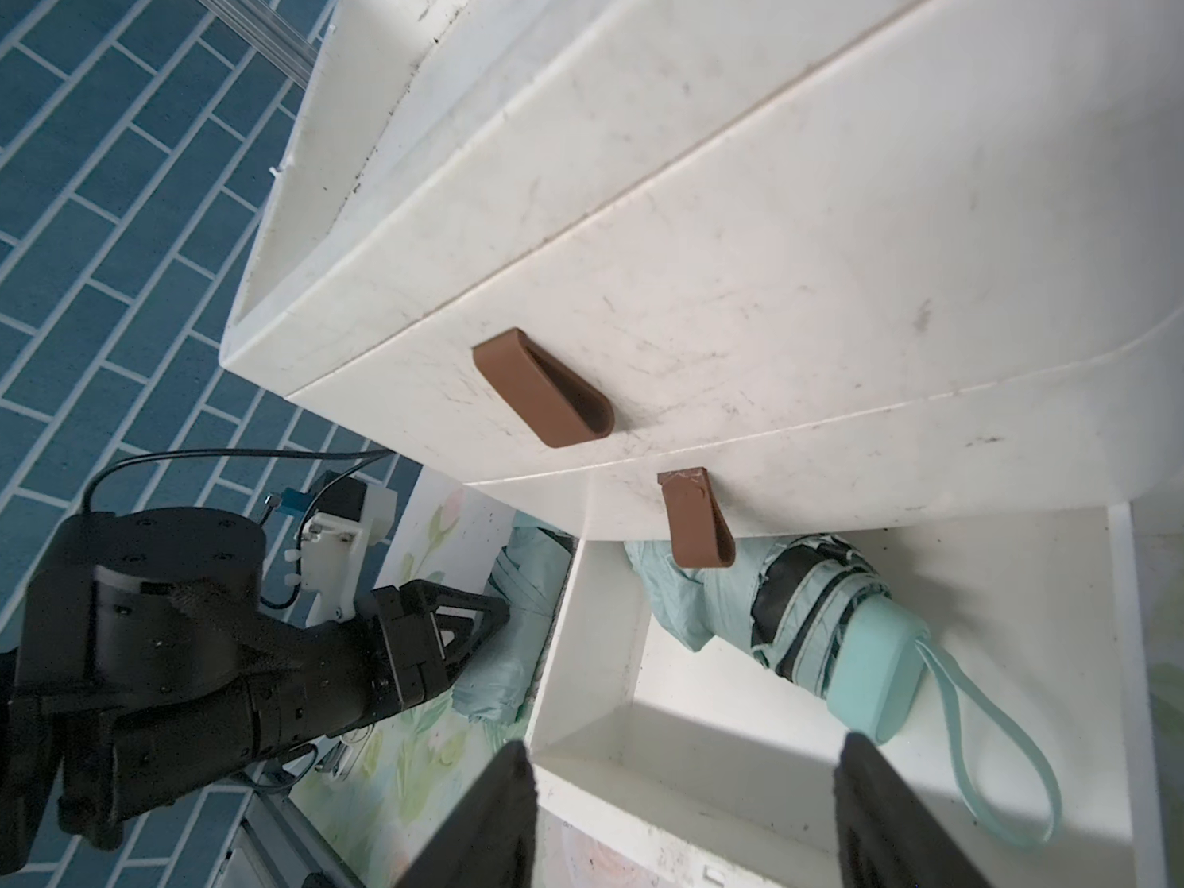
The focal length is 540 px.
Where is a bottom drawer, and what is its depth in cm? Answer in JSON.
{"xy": [680, 750], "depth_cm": 29.6}
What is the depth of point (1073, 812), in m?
0.19
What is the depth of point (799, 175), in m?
0.08
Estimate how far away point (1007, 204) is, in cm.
8.2
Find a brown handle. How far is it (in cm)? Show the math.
Position in the image: (563, 409)
Endpoints: (497, 336), (593, 440)
Span in pixels = √((593 − 497)² + (440 − 336)²) = 142 px
Actual span ≈ 3.5 cm
Depth = focal length × actual span / span in pixels = 540 × 3.5 / 142 = 13.3 cm
